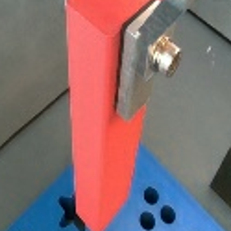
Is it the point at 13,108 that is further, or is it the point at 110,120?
the point at 13,108

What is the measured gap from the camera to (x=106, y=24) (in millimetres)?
119

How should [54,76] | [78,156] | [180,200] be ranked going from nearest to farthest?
[78,156] < [180,200] < [54,76]

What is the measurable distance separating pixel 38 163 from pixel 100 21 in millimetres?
342

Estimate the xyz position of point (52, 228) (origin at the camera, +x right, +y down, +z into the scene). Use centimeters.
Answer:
(-7.5, 10.0, 33.3)

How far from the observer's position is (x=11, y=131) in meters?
0.44

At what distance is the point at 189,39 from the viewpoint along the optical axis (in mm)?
595

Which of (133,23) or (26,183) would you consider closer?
(133,23)

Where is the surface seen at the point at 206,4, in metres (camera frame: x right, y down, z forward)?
(0.186, -0.172, 0.628)

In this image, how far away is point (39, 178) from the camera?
419 millimetres

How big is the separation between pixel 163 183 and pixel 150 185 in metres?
0.02

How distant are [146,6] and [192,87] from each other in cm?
42.1

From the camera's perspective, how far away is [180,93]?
0.52m

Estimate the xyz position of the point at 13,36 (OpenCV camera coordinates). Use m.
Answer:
(-0.158, -0.093, 0.442)

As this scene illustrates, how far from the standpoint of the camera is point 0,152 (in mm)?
434

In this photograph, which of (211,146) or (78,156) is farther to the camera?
(211,146)

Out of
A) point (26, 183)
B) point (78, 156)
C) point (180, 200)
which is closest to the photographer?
point (78, 156)

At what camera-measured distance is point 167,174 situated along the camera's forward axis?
0.38 metres

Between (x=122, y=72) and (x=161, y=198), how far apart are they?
25.8 centimetres

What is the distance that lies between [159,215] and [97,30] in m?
0.27

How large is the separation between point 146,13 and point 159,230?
261mm

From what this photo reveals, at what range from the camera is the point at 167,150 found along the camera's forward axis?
1.516 ft

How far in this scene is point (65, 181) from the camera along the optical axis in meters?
0.36
